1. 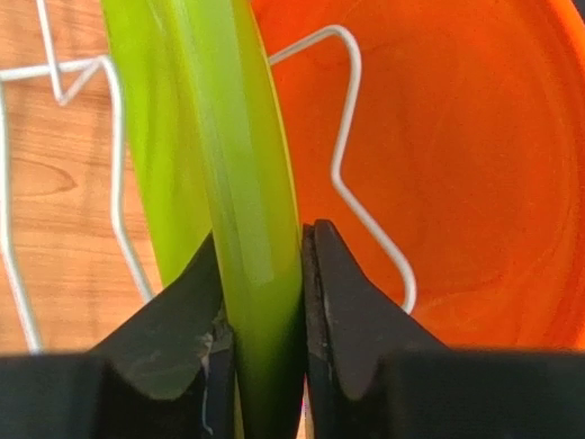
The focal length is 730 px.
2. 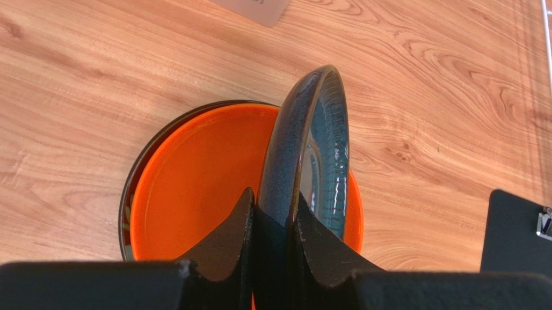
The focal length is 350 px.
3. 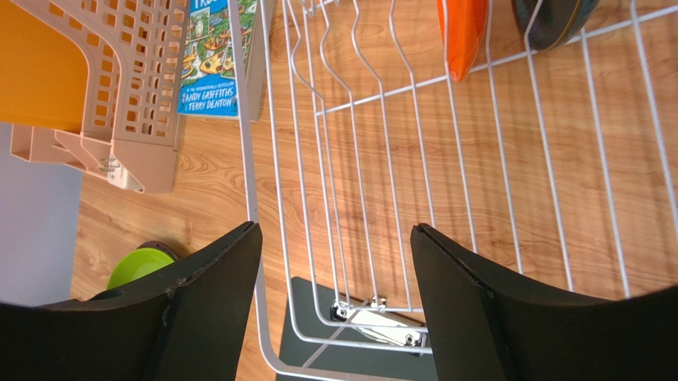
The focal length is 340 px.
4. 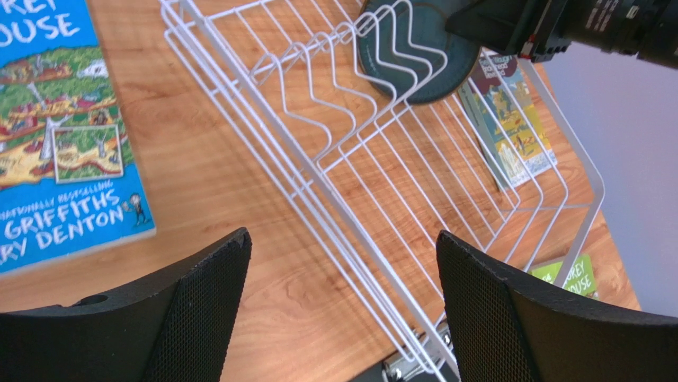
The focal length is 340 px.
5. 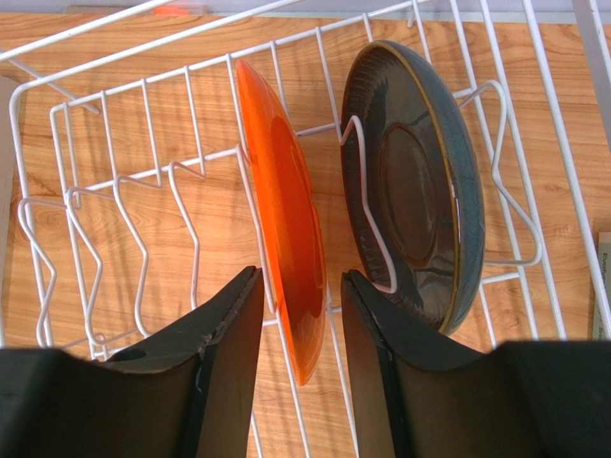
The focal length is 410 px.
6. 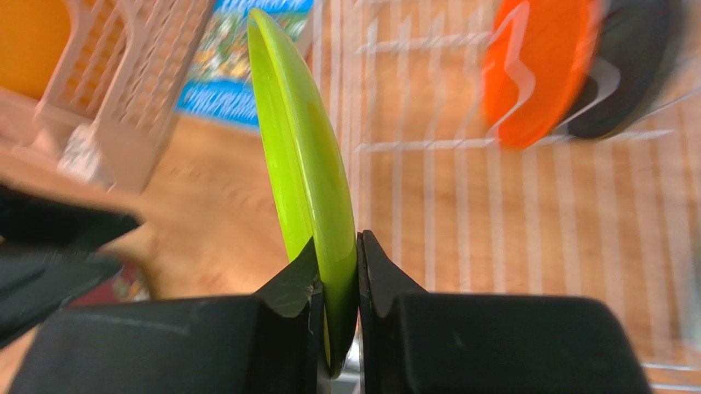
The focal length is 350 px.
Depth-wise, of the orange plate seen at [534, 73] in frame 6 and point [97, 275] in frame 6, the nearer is point [97, 275] in frame 6.
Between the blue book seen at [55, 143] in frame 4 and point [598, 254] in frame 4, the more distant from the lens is point [598, 254] in frame 4.
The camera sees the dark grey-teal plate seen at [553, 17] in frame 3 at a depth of 20.6 cm.
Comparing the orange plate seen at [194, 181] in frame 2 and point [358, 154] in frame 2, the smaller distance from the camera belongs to the orange plate seen at [194, 181] in frame 2.
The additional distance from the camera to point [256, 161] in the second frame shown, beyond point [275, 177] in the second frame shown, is 12.7 cm.
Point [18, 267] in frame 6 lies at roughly 17.9 cm from the camera.
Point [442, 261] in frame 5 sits 15.6 cm from the camera.
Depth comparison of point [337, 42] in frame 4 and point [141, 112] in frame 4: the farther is point [337, 42] in frame 4.
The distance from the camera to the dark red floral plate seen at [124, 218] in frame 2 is 21.1 cm.
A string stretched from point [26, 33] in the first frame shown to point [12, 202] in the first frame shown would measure 6.1 cm.
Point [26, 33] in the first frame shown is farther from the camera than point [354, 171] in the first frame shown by 5.3 cm.
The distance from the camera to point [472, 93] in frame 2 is 33.3 cm.
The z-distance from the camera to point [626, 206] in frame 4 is 61.1 cm.
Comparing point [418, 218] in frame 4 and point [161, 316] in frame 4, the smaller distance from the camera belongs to point [161, 316] in frame 4.
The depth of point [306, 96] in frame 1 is 20.3 cm.
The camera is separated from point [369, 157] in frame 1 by 19.6 cm.
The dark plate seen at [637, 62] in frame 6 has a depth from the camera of 24.6 cm.
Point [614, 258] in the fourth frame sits 59.3 cm from the camera.
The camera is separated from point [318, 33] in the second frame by 29.1 cm.
